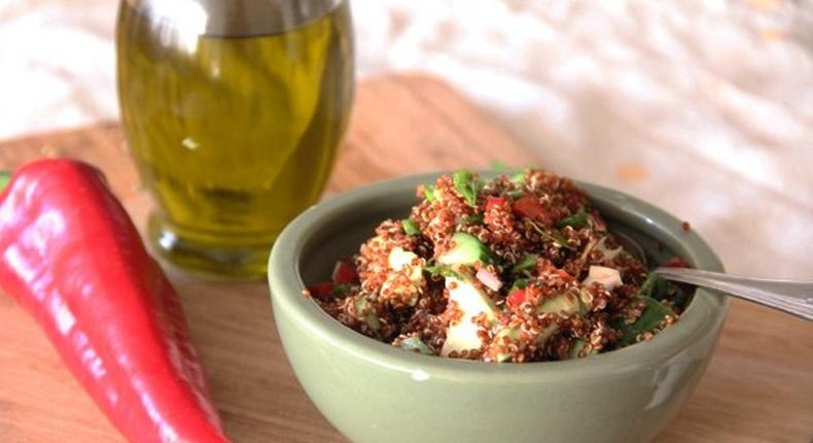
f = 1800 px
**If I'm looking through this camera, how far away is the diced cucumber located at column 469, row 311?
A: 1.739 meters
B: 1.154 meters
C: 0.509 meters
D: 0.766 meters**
C

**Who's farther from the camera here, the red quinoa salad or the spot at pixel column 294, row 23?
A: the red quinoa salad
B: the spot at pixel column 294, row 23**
B

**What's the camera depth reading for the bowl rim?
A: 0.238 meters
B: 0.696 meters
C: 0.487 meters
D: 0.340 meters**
C

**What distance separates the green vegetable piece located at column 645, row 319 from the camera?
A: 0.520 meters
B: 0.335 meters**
A

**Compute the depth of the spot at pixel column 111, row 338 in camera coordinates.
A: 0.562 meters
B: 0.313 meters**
A

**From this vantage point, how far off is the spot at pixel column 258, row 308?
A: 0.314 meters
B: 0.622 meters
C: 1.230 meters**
B

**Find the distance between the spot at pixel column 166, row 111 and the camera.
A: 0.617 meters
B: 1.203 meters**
A

